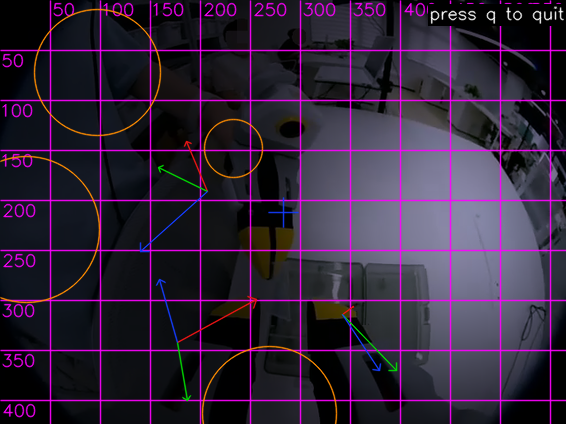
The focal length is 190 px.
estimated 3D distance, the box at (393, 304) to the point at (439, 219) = 9.6 in
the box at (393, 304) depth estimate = 8.4 in
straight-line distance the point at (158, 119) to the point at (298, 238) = 62.9 in
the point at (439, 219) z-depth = 12.1 in
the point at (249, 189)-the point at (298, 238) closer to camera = the point at (249, 189)
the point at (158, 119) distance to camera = 45.3 in
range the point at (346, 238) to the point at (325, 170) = 7.0 in
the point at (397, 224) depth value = 12.4 in
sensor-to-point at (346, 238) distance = 12.2 in
